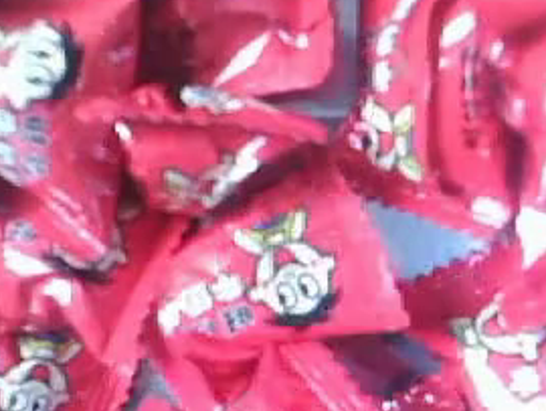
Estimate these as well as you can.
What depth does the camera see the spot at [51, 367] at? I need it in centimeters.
Its depth is about 15.2 cm.
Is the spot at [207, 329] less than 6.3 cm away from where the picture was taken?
no
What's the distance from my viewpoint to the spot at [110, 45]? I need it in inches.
5.3 in or so.
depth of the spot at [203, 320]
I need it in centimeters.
Estimated at 13.9 cm.
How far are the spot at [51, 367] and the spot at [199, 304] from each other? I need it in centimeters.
That's roughly 2.9 cm.
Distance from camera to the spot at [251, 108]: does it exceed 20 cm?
no
